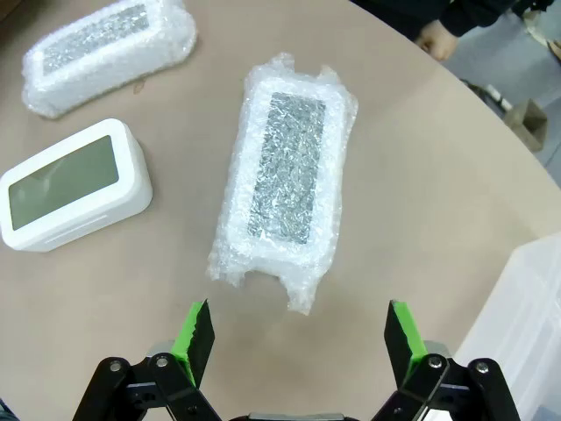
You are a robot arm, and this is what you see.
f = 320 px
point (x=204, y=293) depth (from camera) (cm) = 24
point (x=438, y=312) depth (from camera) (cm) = 26
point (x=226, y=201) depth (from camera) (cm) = 22
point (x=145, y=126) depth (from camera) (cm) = 26
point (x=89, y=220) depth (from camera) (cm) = 21
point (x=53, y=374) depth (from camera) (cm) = 21
